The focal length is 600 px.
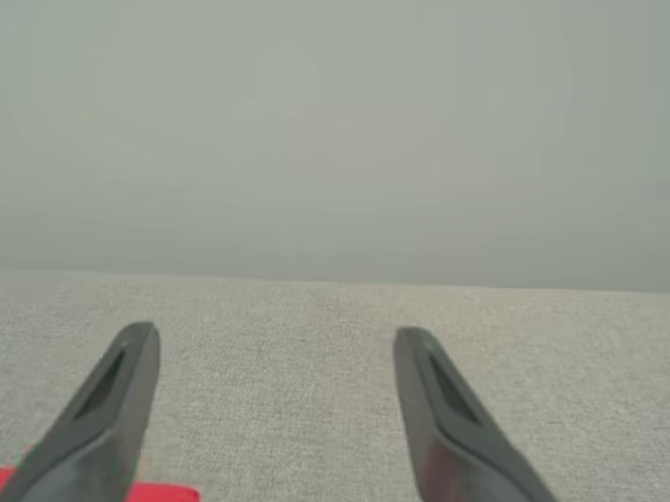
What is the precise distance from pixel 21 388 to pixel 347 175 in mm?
358

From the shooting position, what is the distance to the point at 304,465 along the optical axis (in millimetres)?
260

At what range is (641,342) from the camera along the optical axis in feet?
1.22

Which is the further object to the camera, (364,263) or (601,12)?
(364,263)

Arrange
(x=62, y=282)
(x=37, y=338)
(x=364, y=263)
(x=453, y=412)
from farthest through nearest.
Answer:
(x=364, y=263)
(x=62, y=282)
(x=37, y=338)
(x=453, y=412)

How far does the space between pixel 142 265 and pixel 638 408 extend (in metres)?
0.48

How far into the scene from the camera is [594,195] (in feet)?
1.88

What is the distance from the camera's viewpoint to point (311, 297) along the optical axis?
403mm

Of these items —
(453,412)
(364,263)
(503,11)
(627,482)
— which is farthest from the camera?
(364,263)

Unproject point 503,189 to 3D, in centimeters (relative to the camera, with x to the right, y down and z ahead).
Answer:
(15.1, -5.5, 57.3)

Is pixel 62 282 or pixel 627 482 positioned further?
pixel 62 282

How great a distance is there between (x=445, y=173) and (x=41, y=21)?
1.314 feet

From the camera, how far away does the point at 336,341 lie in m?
0.35

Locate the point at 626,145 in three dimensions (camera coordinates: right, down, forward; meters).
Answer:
(0.249, -0.091, 0.555)

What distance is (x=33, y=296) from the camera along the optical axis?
0.39 meters

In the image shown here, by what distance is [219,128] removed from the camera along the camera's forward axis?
0.56 metres

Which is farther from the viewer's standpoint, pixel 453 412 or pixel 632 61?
pixel 632 61

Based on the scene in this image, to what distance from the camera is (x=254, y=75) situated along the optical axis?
0.54 meters

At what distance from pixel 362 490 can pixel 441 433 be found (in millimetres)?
183

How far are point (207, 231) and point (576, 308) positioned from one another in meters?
0.35

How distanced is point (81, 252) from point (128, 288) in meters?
0.25

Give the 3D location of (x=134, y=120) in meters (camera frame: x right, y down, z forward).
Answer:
(-0.195, -0.127, 0.565)

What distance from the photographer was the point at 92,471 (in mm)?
73
